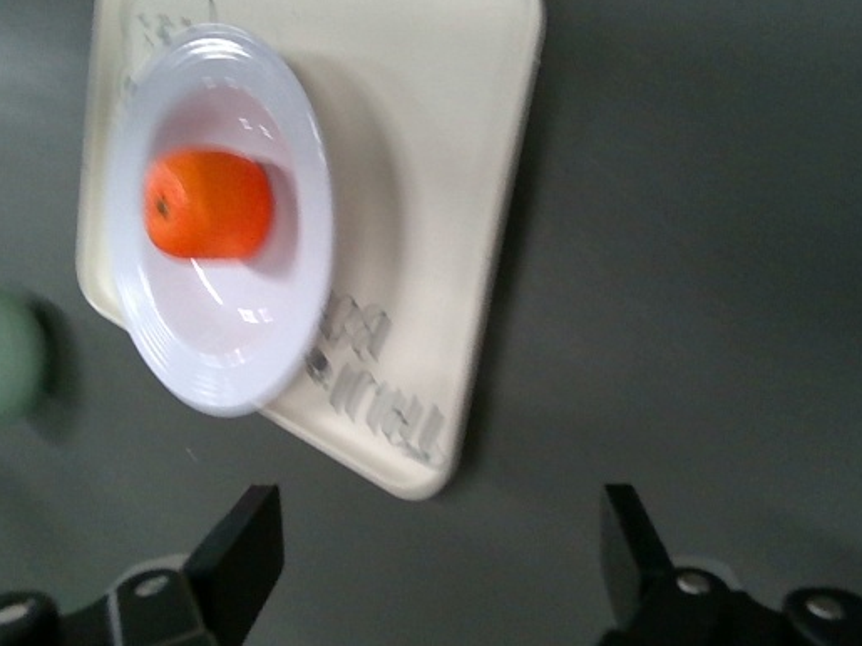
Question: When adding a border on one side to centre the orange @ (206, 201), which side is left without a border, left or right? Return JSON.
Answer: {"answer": "right"}

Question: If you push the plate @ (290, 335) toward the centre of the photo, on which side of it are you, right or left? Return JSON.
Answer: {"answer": "left"}

